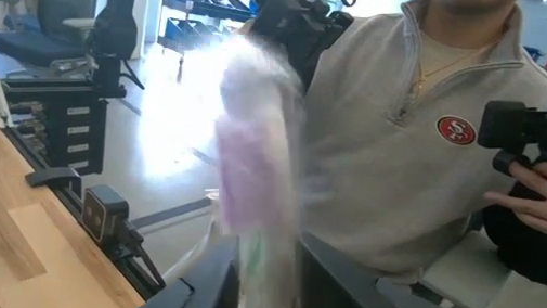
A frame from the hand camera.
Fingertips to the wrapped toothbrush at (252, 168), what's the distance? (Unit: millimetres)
27 millimeters

